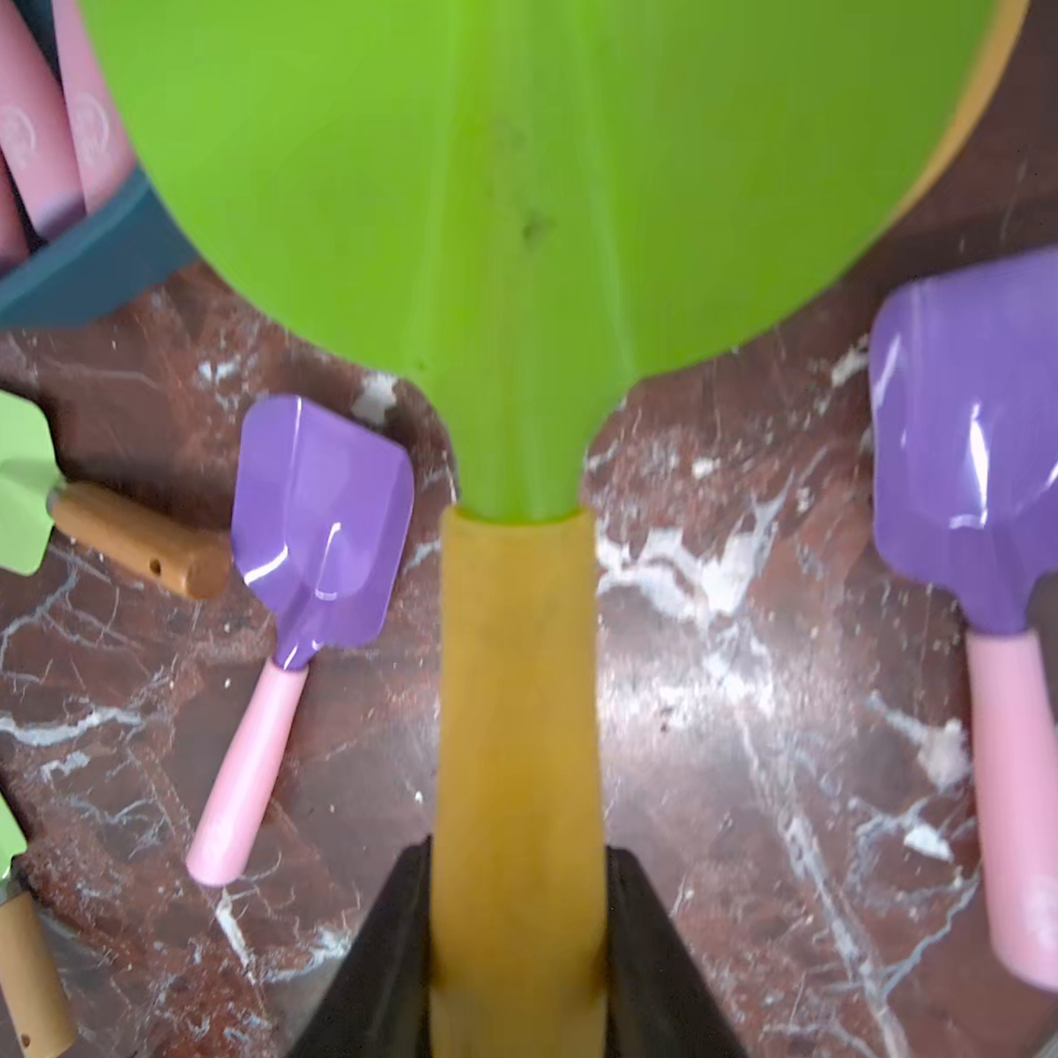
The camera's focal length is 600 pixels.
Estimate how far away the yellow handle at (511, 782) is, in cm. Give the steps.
Real span ≈ 2.0 cm
Edges: (437, 782), (600, 782)
Apparent span = 600 - 437 = 163 px
Depth = focal length · real span / apparent span = 600 · 2.0 / 163 = 7.4 cm
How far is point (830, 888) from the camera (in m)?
0.226
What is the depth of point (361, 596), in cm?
22.8
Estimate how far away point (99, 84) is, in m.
0.181
